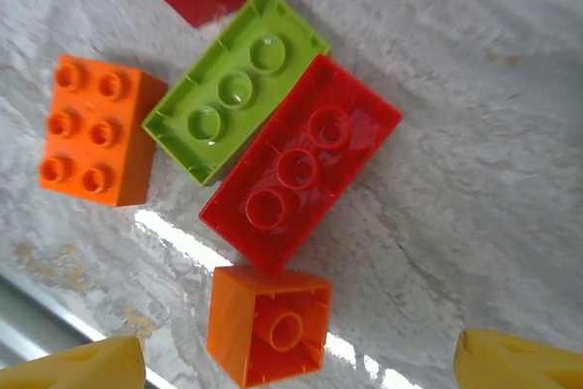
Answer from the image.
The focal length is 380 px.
- Counting items across the picture from one side, which side, left or right, should you count from for the upturned orange square brick at [269, 338] to be counted before the orange oblong brick at [95, 132]?
= right
- If you cropped inward from the right edge of this photo, which would be cut off first, the orange oblong brick at [95, 132] or the upturned orange square brick at [269, 338]?
= the upturned orange square brick
- If the photo is cropped starting at the lower edge, would the orange oblong brick at [95, 132] be removed before the upturned orange square brick at [269, 338]?
= no
